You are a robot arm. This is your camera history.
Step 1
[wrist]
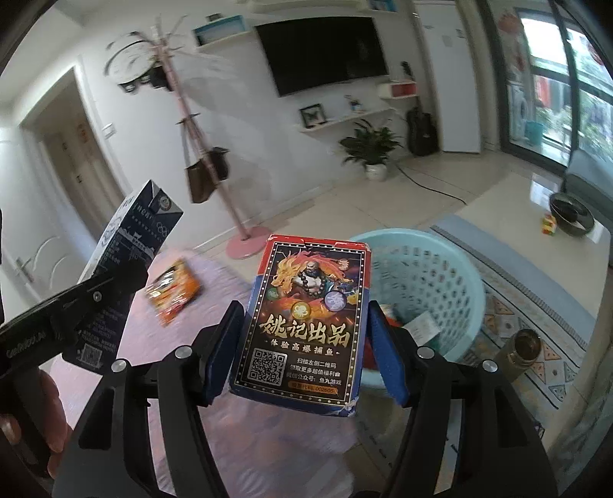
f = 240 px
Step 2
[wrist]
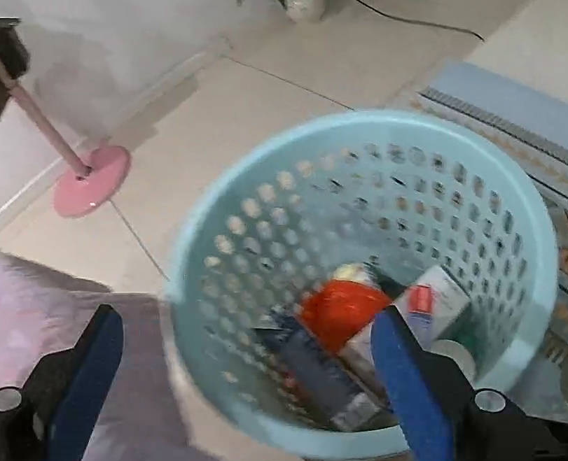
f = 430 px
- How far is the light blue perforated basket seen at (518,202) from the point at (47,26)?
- About 1.67 meters apart.
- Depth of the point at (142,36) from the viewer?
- 1.59 meters from the camera.
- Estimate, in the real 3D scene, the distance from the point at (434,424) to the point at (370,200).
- I get 0.34 meters.
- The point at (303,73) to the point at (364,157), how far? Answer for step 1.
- 0.83 meters or so.
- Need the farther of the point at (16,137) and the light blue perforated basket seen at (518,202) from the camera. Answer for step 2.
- The more distant is the point at (16,137).
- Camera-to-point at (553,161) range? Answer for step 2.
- The depth is 0.56 meters.
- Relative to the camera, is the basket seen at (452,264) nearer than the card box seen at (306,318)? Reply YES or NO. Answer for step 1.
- NO
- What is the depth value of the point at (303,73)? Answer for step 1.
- Depth: 1.38 meters.
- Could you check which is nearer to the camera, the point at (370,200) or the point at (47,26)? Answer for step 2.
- The closer one is the point at (370,200).
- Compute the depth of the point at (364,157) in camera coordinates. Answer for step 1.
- About 1.76 meters from the camera.
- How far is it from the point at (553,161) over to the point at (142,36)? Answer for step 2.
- Estimated: 1.59 meters.
